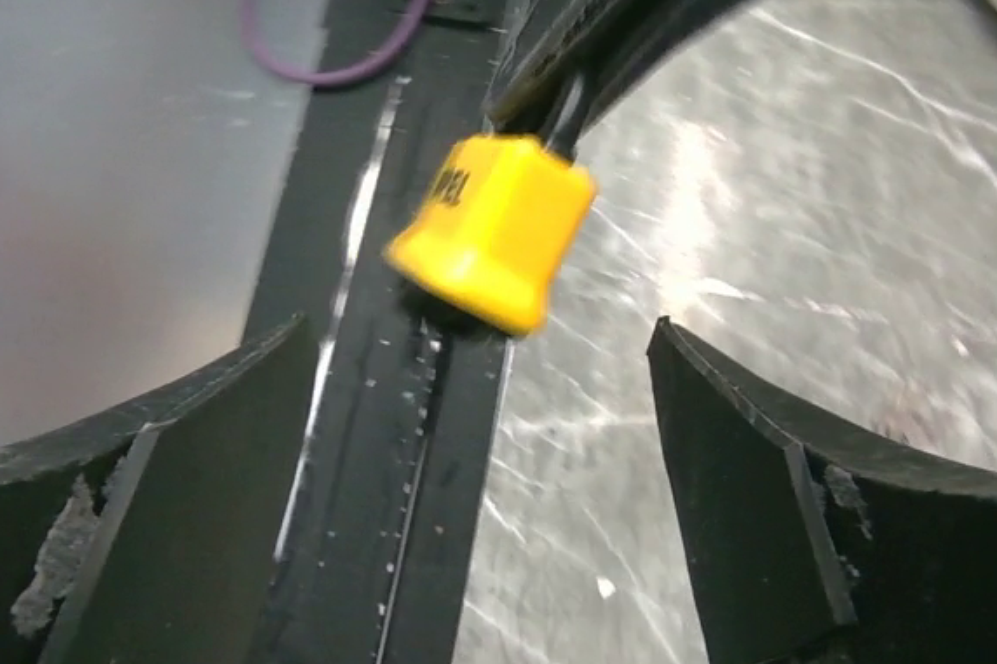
Query: Measure the gap from the fingertips to the yellow padlock near <485, 244>. Measure in cm.
Result: 2.8 centimeters.
